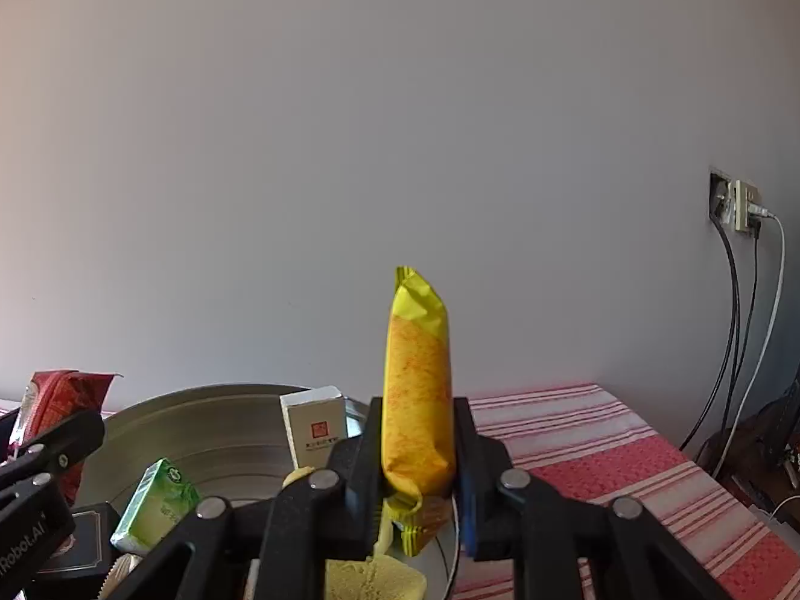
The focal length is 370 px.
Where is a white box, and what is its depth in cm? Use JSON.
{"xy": [314, 416], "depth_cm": 21.9}
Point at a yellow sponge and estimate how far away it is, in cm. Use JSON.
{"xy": [371, 599], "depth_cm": 13.6}
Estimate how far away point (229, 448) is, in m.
0.257
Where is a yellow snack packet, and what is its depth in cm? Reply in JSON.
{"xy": [418, 400], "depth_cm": 10.5}
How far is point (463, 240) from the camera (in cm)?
33.1
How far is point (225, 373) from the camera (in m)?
0.322
